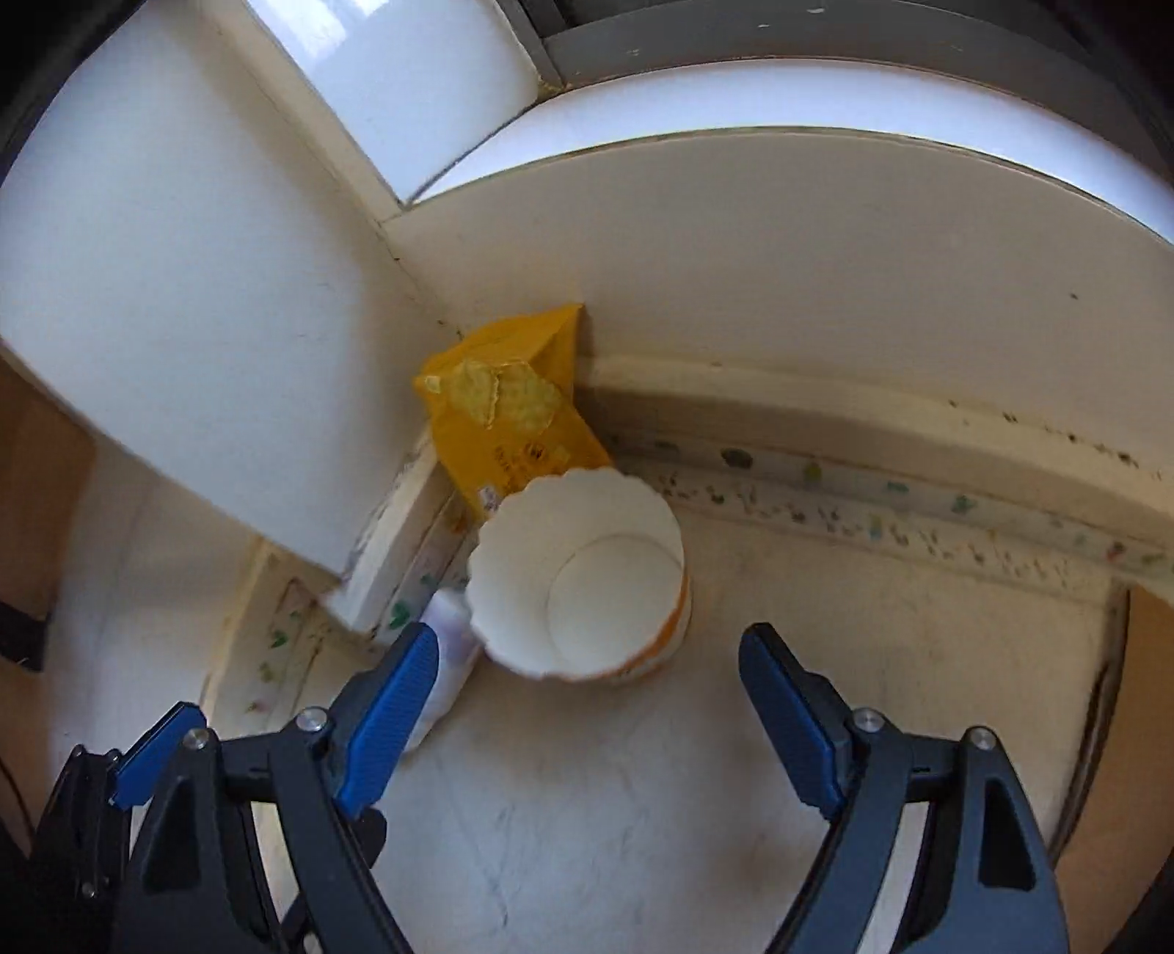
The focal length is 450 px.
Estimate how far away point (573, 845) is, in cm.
9.8
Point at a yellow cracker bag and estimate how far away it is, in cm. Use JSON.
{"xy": [507, 425], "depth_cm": 11.6}
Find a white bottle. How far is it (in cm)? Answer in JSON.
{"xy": [446, 614], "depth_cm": 12.5}
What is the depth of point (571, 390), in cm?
11.7
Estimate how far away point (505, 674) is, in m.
0.130
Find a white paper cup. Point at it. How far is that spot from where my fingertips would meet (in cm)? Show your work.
Where the fingertips would meet: pixel (592, 628), depth ~ 12.9 cm
White paper cup: pixel (577, 568), depth ~ 10.0 cm
Forward = object depth - fingertip depth = 10.0 - 12.9 = -2.9 cm
Right of the fingertips ~ -0.4 cm
Down from the fingertips ~ -2.2 cm
Distance = sqrt(forward**2 + right**2 + down**2) = sqrt((-2.9)**2 + (-0.4)**2 + (-2.2)**2) = 3.7 cm
